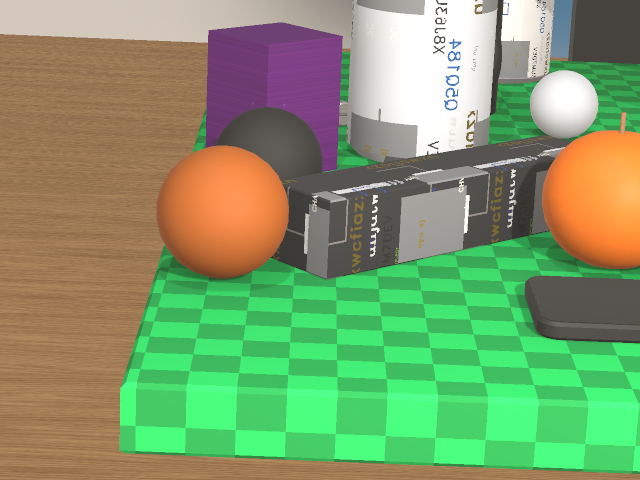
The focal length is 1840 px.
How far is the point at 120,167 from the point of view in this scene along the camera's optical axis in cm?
393.0

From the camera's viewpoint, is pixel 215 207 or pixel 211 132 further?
pixel 211 132

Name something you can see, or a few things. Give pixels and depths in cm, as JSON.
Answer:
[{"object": "block", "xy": [276, 78], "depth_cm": 101.0}]

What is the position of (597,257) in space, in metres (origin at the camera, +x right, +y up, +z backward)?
(0.132, -0.008, -0.872)

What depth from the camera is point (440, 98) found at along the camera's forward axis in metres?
1.06

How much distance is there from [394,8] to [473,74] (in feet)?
0.20

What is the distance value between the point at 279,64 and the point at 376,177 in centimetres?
14.6

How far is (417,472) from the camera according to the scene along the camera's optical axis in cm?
242.7

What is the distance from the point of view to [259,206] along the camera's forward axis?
2.694 feet

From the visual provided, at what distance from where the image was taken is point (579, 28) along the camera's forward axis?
3.83m

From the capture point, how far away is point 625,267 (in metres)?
0.88

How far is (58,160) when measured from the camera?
13.014 ft

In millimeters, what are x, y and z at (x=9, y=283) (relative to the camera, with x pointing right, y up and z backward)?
(-529, -74, -3129)

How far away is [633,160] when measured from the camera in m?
0.86

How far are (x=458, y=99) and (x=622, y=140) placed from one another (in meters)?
0.20

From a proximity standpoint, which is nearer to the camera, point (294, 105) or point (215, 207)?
point (215, 207)

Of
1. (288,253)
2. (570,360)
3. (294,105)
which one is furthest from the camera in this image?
(294,105)

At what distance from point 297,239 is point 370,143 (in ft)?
0.72
